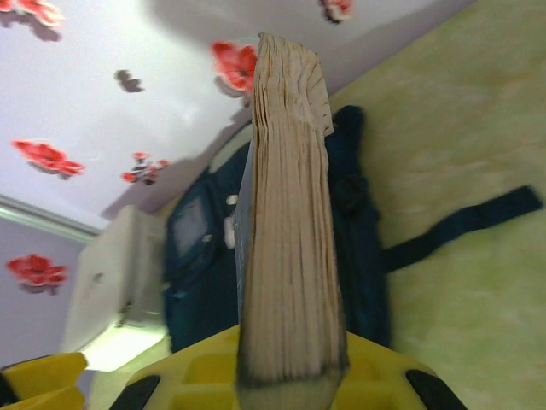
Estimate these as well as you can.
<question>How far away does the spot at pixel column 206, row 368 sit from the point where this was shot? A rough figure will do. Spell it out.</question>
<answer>three inches</answer>
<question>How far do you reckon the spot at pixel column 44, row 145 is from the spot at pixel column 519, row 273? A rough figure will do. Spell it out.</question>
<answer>twenty-nine inches</answer>
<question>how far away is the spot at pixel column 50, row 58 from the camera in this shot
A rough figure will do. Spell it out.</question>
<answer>eighteen inches</answer>
